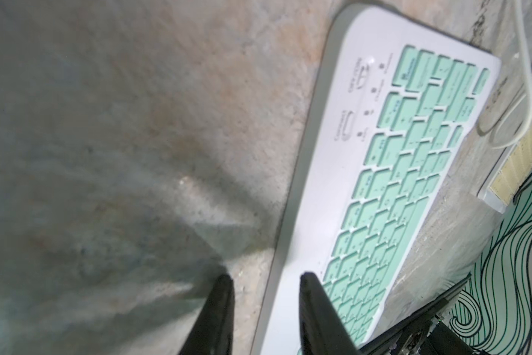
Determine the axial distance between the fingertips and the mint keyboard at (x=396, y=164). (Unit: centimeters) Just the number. 4.6
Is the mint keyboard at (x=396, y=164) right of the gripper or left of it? right
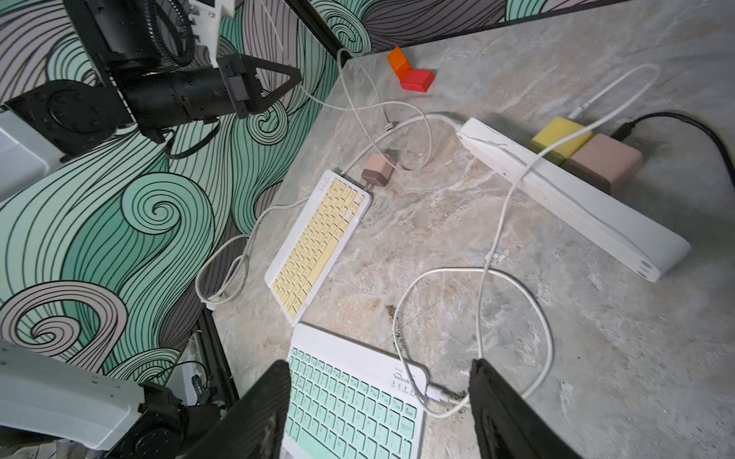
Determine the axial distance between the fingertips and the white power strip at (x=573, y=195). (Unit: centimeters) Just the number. 14.4
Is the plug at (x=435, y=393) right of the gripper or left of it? right
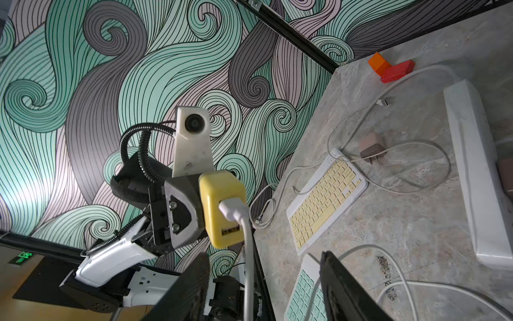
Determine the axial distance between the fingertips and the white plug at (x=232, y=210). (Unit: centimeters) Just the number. 2.6
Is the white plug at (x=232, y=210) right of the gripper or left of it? left
